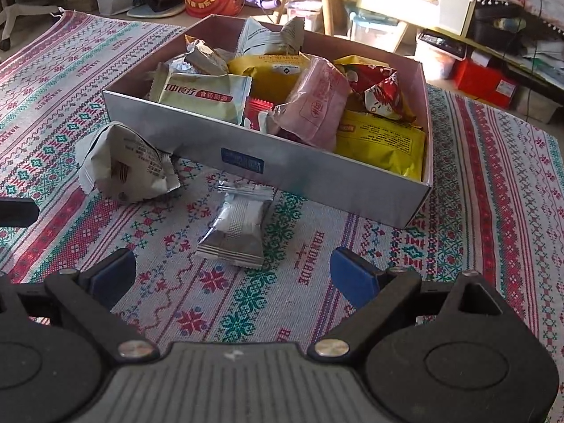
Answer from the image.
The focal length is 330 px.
[request] Hey, how wide's the white packet located at (114, 160)?
[reply] For the white packet located at (114, 160), the width is 2.2 inches.
